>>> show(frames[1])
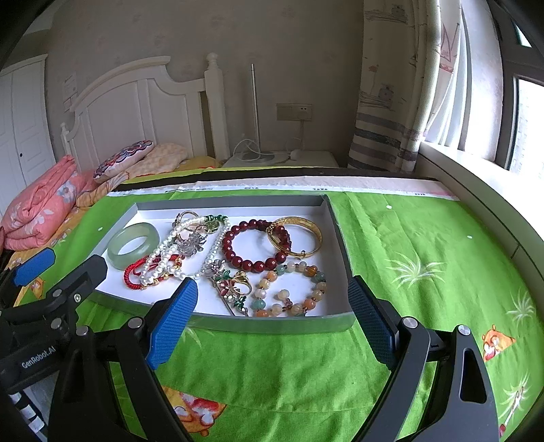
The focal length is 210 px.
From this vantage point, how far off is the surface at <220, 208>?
28.0 centimeters.
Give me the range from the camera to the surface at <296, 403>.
10.2 centimeters.
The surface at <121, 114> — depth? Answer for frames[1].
90.1 centimeters.
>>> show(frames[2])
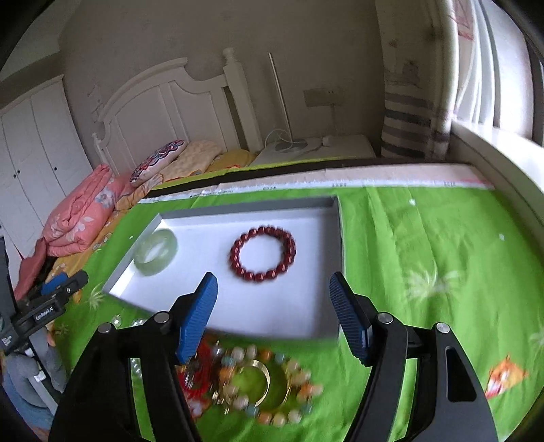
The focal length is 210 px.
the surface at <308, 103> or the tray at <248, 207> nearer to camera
The tray at <248, 207>.
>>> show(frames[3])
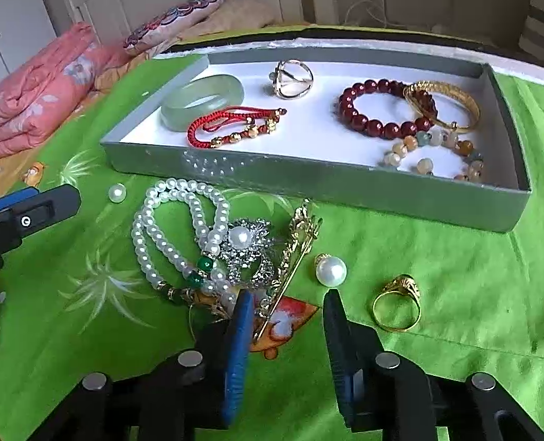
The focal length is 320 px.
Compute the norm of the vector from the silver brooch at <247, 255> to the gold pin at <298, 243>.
2.6 centimeters.
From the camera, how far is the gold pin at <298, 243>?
15.0 centimeters.
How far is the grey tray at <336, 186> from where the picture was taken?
16.1 centimeters.
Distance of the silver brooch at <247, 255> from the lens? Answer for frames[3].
15.3 centimeters.
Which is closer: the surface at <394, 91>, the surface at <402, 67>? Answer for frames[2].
The surface at <402, 67>.
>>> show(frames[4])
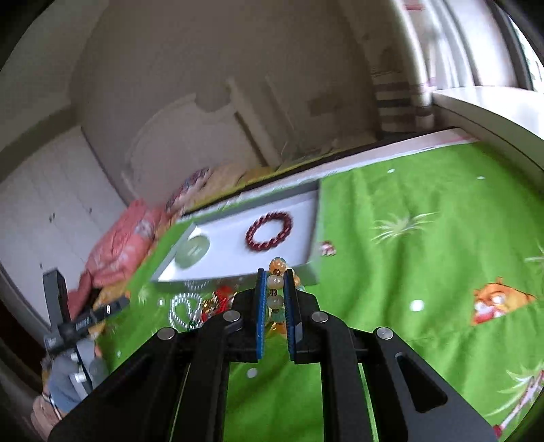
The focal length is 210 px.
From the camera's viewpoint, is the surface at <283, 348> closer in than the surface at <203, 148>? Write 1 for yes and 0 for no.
1
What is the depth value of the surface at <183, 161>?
135.0 centimeters.
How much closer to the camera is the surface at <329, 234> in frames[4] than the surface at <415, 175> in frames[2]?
4.1 centimeters.
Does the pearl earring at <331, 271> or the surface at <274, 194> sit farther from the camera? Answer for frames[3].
The surface at <274, 194>.
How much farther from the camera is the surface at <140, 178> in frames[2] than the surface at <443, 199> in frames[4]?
68.4 centimeters.
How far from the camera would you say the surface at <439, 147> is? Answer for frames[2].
36.4 centimeters.
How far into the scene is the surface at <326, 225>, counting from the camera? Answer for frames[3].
16.6 centimeters.
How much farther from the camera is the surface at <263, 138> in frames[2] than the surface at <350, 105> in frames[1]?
18.2 centimeters.
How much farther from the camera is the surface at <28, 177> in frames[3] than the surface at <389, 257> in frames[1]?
8.2 centimeters.
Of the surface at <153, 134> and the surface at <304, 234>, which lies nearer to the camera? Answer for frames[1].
The surface at <304, 234>.
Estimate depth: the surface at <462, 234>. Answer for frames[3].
14.3 centimeters.
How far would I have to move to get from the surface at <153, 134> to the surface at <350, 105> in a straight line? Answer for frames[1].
107.8 centimeters.
